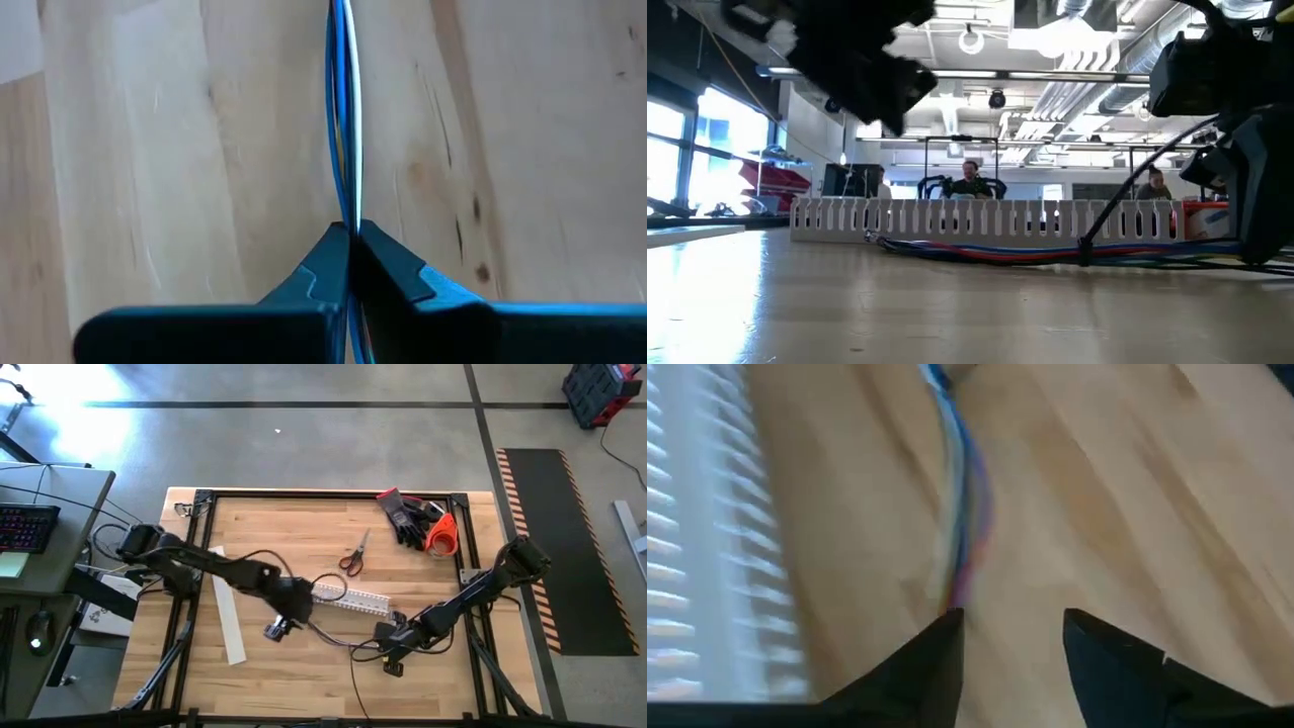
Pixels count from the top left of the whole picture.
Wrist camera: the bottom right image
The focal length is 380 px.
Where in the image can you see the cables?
(965, 521)

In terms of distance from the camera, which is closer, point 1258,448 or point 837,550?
point 837,550

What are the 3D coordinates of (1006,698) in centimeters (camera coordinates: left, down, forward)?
(-1.9, 7.9, 19.3)

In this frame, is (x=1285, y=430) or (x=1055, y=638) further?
(x=1285, y=430)

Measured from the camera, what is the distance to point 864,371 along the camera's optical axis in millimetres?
236

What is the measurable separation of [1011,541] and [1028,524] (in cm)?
1.4

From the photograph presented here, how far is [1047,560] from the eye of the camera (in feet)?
0.690

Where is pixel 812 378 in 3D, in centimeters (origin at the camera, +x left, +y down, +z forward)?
(9.6, -10.2, 23.4)

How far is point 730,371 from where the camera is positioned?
0.232 metres

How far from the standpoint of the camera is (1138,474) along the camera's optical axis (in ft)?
0.733

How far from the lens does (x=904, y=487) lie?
0.218 meters

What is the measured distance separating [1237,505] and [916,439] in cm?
19.4

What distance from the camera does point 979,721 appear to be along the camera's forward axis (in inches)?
7.47

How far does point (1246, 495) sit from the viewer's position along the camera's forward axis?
0.222m

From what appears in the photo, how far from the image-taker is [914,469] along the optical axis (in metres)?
0.221

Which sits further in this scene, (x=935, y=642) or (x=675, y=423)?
(x=675, y=423)

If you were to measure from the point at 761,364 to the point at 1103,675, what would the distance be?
261 millimetres

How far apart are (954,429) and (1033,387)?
56mm
